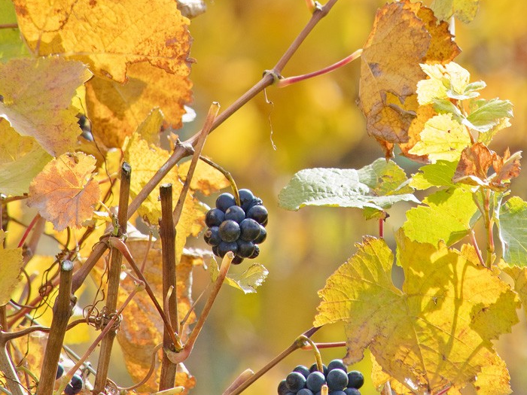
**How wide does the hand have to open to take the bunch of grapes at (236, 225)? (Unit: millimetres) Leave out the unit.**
49

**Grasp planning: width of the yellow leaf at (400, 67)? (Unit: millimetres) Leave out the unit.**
65

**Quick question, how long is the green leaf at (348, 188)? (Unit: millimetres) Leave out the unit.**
97

